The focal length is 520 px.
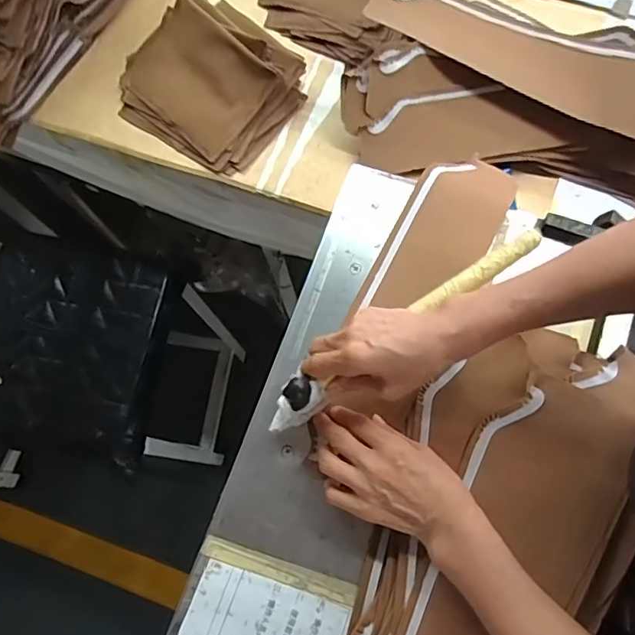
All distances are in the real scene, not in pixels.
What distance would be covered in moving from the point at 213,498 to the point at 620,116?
1.22 m

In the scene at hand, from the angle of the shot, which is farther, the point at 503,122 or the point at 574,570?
the point at 503,122

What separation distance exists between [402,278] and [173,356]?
34.98 inches

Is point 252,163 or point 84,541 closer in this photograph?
point 252,163

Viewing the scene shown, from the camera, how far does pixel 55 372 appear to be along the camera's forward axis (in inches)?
33.57

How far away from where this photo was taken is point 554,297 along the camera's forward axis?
0.37m

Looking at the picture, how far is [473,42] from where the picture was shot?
697mm

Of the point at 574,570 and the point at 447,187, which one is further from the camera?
the point at 447,187

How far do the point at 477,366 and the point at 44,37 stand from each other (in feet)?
2.45

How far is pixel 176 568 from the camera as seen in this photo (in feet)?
4.14

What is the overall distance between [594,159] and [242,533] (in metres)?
0.62

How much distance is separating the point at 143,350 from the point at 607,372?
727 millimetres

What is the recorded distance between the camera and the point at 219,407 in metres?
1.30

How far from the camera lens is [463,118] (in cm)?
70.4

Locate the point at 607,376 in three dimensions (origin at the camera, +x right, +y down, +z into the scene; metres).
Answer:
(0.262, 0.053, 0.450)

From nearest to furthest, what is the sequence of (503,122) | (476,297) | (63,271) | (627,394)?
(476,297) < (627,394) < (503,122) < (63,271)

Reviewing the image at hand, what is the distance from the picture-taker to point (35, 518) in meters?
1.33

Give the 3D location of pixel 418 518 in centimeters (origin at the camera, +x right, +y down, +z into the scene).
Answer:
(8.1, 16.1, 39.4)

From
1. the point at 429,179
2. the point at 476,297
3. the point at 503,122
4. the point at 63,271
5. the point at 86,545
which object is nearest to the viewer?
the point at 476,297

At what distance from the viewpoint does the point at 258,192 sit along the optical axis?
726 mm

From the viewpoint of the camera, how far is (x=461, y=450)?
439mm

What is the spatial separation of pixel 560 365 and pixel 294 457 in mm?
262

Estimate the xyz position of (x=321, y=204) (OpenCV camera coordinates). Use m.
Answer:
(0.008, -0.147, 0.714)
